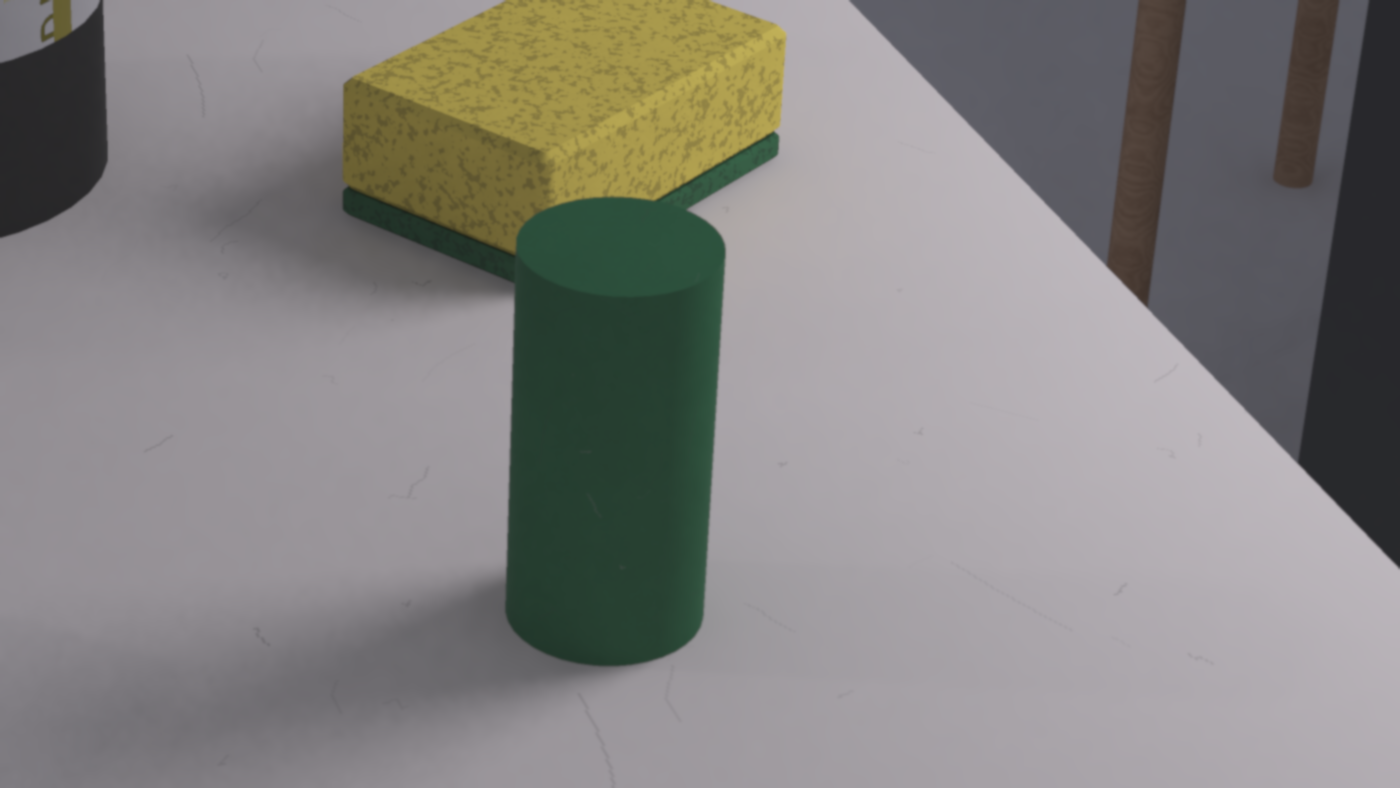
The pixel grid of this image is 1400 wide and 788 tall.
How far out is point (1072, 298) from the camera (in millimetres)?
791

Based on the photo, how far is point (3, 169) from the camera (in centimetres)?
78.3

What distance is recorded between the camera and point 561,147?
76.9 cm

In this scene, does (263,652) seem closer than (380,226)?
Yes

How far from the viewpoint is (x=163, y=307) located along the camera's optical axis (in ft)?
2.521

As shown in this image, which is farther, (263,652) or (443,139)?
(443,139)

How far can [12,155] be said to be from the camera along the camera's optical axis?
2.567ft

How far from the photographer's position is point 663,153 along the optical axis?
0.799 m

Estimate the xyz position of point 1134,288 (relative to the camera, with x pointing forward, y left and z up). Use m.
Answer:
(2.308, -0.264, 0.064)

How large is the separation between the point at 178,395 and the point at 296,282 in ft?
0.167

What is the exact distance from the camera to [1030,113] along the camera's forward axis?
2.742 m

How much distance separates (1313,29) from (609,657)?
200.4 centimetres

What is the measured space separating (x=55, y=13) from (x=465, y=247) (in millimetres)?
96

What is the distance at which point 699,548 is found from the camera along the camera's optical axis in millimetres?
666

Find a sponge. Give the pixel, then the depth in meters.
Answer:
[558, 117], 0.780 meters

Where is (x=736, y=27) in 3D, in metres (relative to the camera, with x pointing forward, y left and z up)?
(0.821, -0.008, 0.079)

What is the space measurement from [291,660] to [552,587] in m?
0.048

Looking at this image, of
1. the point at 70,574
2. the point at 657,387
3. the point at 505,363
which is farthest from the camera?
the point at 505,363
